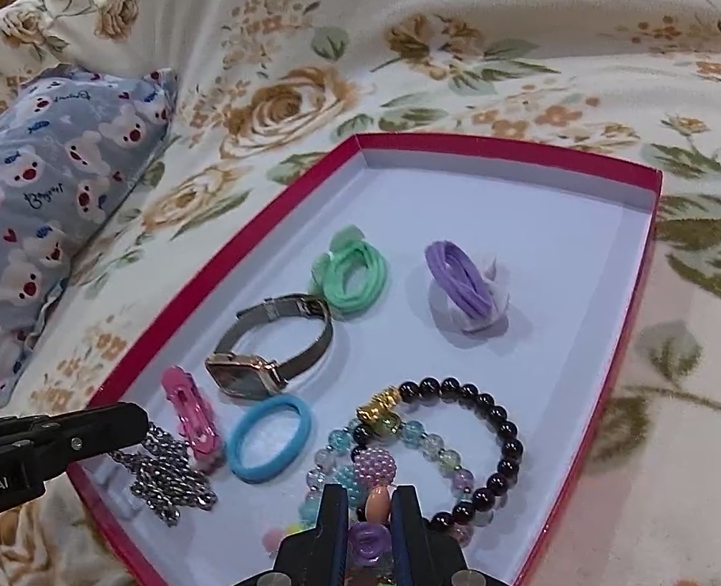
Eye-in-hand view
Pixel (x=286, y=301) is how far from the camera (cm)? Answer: 22.8
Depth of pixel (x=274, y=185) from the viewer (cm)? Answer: 40.7
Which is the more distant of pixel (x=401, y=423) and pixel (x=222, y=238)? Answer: pixel (x=222, y=238)
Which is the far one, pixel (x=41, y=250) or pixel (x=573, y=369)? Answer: pixel (x=41, y=250)
